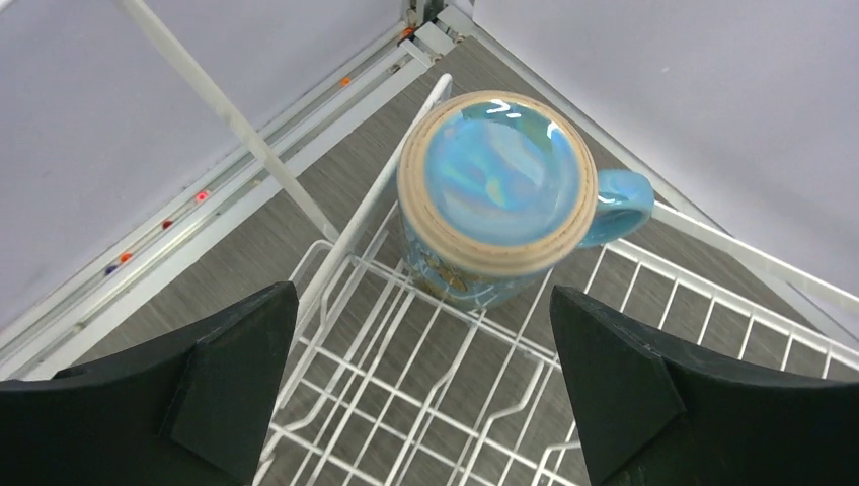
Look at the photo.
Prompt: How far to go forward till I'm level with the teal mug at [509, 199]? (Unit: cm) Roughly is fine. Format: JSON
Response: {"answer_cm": 4}

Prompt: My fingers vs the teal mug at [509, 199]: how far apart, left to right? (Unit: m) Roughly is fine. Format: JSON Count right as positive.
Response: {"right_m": 0.04}

